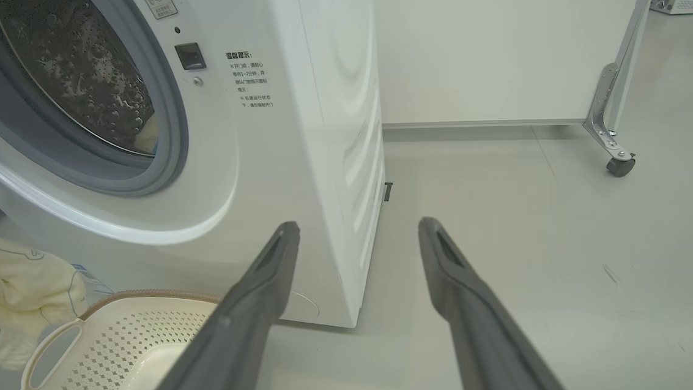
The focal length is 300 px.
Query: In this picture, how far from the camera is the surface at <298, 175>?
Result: ~31cm.
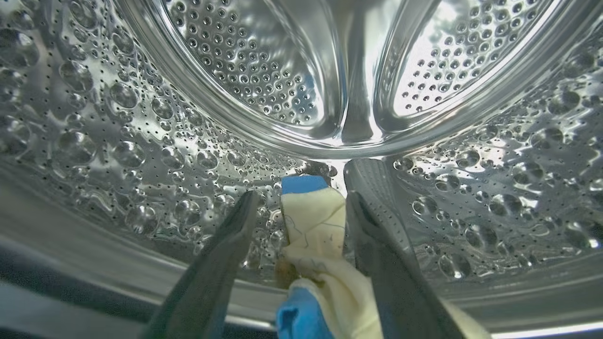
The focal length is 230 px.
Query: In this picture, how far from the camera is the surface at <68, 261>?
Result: ~8cm.
